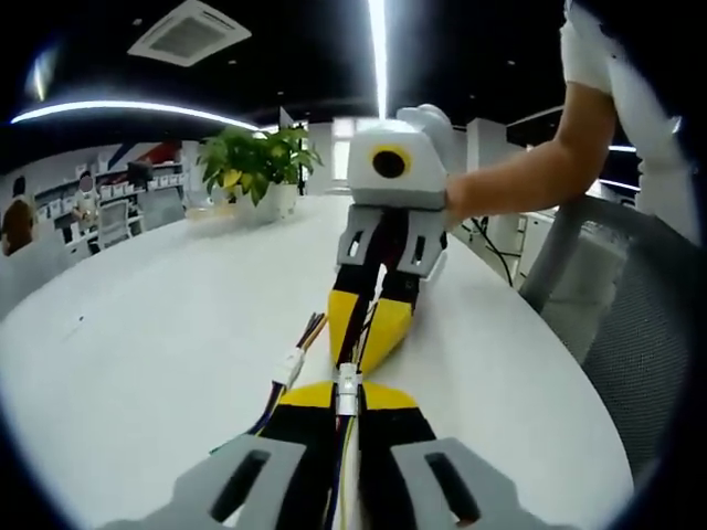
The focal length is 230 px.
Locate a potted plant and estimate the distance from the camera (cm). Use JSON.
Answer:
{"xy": [256, 160], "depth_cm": 54.3}

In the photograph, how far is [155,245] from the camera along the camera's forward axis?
489mm

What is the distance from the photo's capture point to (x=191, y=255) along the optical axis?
0.392 m

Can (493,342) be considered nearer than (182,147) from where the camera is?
Yes

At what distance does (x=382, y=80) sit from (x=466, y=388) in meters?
3.992

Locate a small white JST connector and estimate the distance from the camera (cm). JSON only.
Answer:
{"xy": [348, 379], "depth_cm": 11.6}

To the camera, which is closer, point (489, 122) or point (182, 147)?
point (489, 122)

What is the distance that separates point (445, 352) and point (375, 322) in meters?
0.070

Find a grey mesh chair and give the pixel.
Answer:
(619, 320)

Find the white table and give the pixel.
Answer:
(133, 331)

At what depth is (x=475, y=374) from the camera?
14.4cm

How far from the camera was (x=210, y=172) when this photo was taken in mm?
554

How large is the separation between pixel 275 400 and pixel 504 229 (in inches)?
160.21

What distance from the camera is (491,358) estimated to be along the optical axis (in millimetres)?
158

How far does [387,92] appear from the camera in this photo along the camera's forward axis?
3.504m

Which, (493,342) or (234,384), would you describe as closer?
(234,384)

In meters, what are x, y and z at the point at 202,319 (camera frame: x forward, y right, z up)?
(0.202, -0.151, -0.046)

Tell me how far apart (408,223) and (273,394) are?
164mm

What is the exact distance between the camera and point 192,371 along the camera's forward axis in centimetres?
13.7

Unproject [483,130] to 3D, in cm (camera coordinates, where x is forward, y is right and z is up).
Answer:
(383.8, 297.0, 321.0)

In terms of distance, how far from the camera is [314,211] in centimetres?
89.0
